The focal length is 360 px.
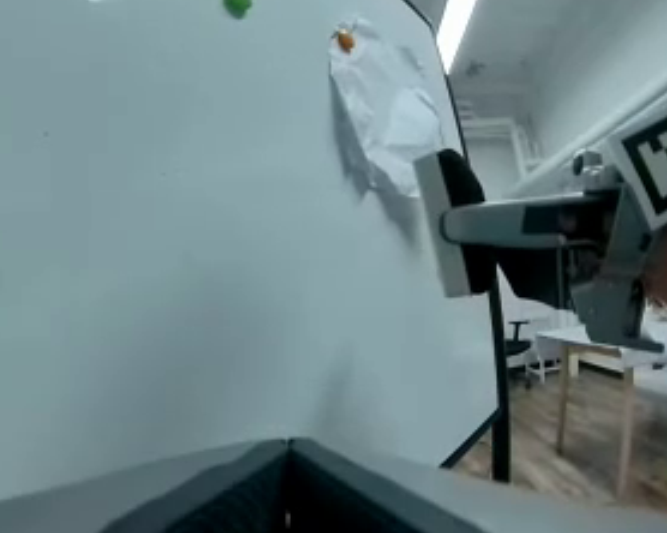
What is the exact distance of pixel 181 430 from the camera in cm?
20.8

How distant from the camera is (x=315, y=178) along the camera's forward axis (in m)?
0.347

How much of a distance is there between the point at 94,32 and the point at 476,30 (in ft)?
11.896

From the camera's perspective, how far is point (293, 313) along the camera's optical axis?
0.298m

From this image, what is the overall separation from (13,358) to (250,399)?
0.160 meters

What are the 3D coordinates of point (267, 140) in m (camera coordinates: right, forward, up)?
(-0.057, 0.308, 0.113)

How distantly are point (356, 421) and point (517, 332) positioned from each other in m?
3.186

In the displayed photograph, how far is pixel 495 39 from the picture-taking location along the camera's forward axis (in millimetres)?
2979

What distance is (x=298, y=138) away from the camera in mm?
338

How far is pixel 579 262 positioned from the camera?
23.5 centimetres

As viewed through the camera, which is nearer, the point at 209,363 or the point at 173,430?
the point at 173,430

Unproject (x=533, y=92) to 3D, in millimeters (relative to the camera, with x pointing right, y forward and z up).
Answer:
(2187, 3503, 1844)

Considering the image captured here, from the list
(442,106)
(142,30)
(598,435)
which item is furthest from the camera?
(598,435)

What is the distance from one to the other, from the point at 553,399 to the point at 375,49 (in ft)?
9.336

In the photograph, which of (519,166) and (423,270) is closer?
(423,270)

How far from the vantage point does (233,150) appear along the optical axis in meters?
0.277

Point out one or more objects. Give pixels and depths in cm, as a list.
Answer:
- eraser (457, 265): 25.5 cm

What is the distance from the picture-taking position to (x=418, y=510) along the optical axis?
0.067 m
